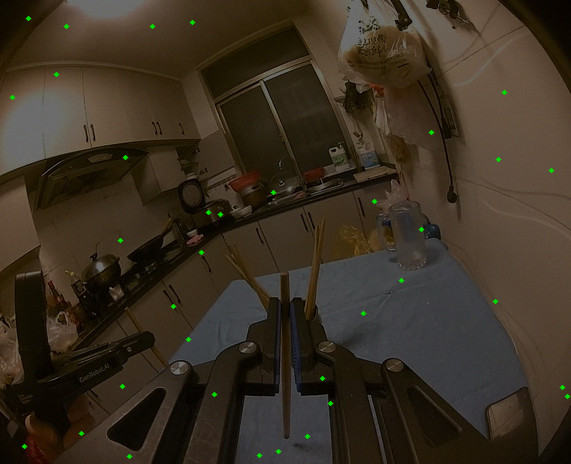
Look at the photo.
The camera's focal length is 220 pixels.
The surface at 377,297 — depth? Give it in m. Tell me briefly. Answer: Close to 0.43 m.
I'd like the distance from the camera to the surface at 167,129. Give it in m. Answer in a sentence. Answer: The depth is 1.56 m.
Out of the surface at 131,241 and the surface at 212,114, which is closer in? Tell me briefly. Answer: The surface at 131,241, I think.
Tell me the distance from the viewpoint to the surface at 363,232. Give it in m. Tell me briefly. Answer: Around 1.50 m.
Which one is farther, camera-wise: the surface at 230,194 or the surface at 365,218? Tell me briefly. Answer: Probably the surface at 230,194.
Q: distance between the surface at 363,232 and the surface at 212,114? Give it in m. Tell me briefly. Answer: Roughly 1.87 m in a straight line.
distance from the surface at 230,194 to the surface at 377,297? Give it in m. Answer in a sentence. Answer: It's about 2.03 m.
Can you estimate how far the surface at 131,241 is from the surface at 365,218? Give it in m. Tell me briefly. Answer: Roughly 1.81 m.
